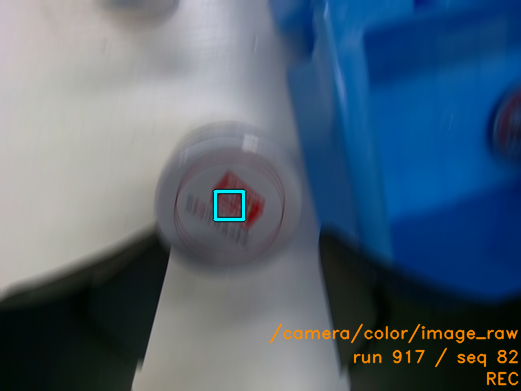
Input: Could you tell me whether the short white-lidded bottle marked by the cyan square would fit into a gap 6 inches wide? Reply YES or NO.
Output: YES
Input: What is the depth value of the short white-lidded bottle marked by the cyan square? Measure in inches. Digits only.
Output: 5.1
